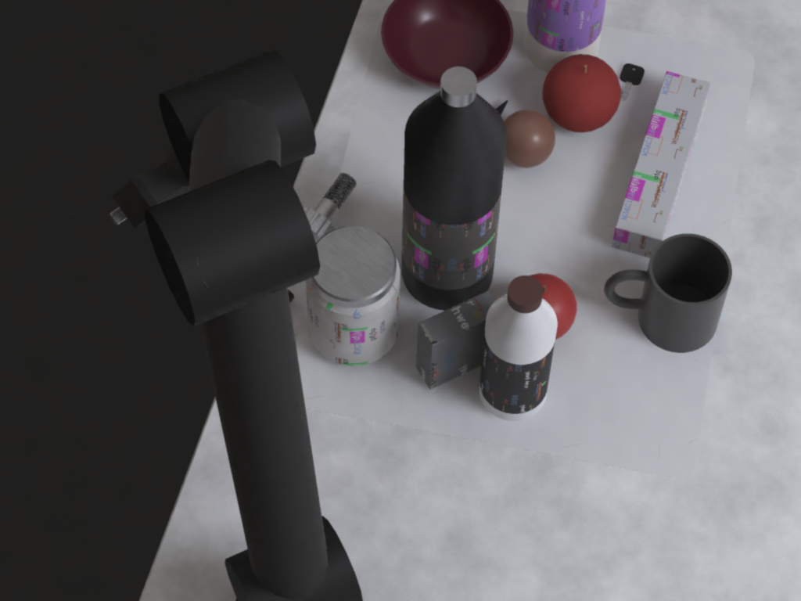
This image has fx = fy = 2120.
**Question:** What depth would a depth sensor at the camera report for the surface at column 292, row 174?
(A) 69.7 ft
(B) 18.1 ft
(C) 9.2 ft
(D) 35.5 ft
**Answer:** C

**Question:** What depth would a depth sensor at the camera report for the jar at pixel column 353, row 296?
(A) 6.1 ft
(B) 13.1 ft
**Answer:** A

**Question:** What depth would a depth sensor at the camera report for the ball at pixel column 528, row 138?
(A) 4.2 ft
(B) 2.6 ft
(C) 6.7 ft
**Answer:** C

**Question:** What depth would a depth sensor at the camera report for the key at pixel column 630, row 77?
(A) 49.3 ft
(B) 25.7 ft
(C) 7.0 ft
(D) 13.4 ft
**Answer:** C

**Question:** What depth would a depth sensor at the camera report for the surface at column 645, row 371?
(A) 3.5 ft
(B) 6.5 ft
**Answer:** B

